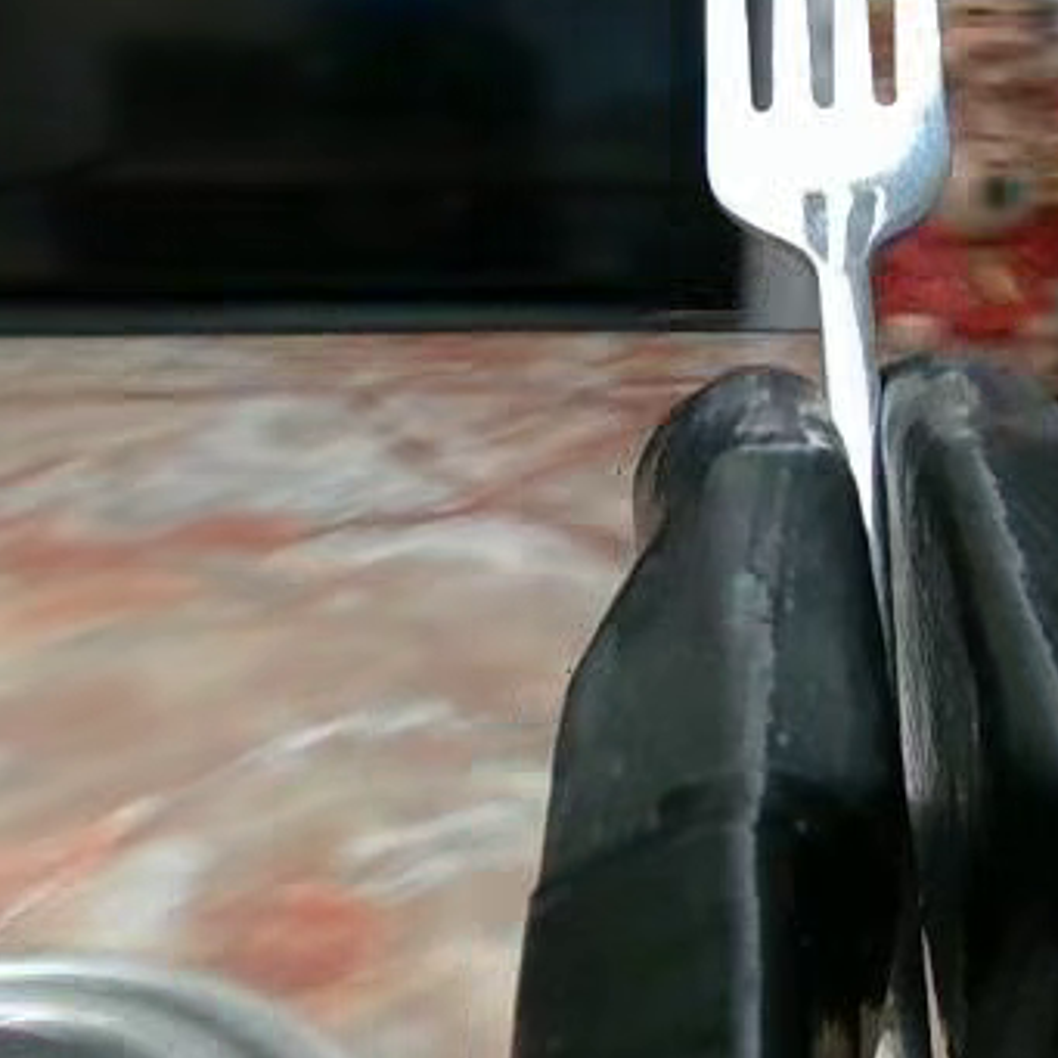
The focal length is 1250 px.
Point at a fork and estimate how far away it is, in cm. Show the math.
Pixel: (833, 178)
Endpoints: (712, 180), (941, 177)
Span in pixels = √((941 - 712)² + (180 - 177)²) = 229 px
True span ≈ 2.2 cm
Depth = focal length × true span / span in pixels = 1250 × 2.2 / 229 = 12.0 cm
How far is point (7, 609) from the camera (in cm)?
50.9
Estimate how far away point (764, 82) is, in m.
0.132
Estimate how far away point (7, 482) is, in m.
0.644
